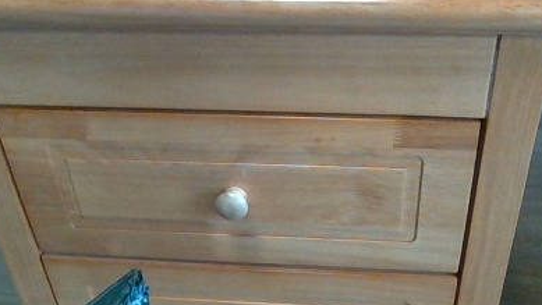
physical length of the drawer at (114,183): 0.363 m.
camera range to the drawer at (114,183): 0.444 m.
